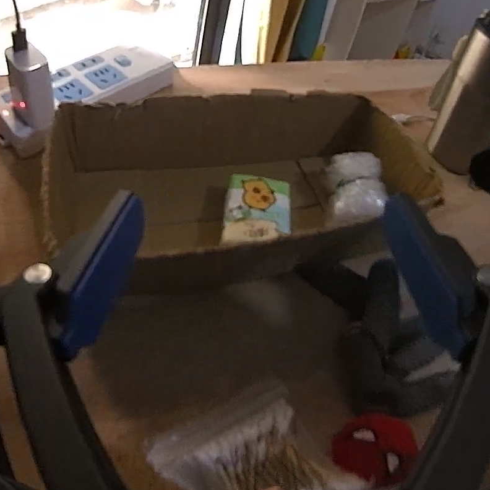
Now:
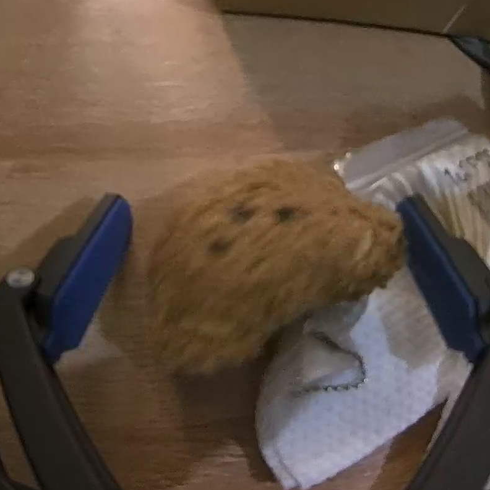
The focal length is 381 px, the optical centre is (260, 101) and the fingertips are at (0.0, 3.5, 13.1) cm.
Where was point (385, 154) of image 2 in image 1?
[191, 433]
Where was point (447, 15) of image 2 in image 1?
[285, 266]
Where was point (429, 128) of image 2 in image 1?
[245, 394]
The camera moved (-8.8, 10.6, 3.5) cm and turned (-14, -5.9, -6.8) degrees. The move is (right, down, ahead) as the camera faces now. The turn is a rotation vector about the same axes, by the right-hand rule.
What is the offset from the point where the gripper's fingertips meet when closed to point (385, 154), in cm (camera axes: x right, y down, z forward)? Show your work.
Match in image 1: (191, 433)
Lens distortion: too large to triangulate
Estimated depth ≈ 13.5 cm
Right of the camera ≈ 4.6 cm
Down from the camera ≈ 2.0 cm
From the fingertips = (right, down, depth) - fingertips = (4.6, 2.0, 13.5) - (0.0, 3.5, 13.1) = (4.6, -1.5, 0.4) cm
Between the fingers? maybe
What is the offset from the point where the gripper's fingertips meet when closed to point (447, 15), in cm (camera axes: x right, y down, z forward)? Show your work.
Match in image 1: (285, 266)
Lens distortion: too large to triangulate
Estimated depth ≈ 21.2 cm
Right of the camera ≈ 11.7 cm
Down from the camera ≈ -5.3 cm
From the fingertips = (right, down, depth) - fingertips = (11.7, -5.3, 21.2) - (0.0, 3.5, 13.1) = (11.7, -8.8, 8.1) cm
Between the fingers? no
